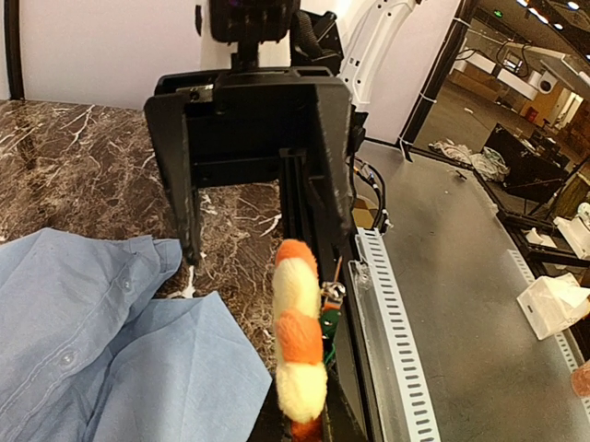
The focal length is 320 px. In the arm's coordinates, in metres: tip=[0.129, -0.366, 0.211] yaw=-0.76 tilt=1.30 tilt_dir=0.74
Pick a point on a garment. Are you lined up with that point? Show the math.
Garment: pixel (105, 363)
Where the gripper would land if it went straight down: (297, 387)
Error right in the picture ≈ -0.126 m
Error up in the picture ≈ 0.054 m
Picture right, in the arm's axes = (cos(yaw), sin(yaw)) = (cos(-0.76), sin(-0.76)) = (0.725, -0.689)
Picture up, in the arm's axes = (-sin(yaw), cos(yaw)) = (0.689, 0.725)
Move = error right × picture right + error up × picture up = -0.126 × (0.725, -0.689) + 0.054 × (0.689, 0.725) = (-0.054, 0.126) m
Target = tip + move = (0.129, -0.366) + (-0.054, 0.126) = (0.075, -0.240) m
Distance to move = √((-0.054)² + 0.126²) = 0.137 m
Lined up (within 0.02 m)? 0.137 ≥ 0.02, so no
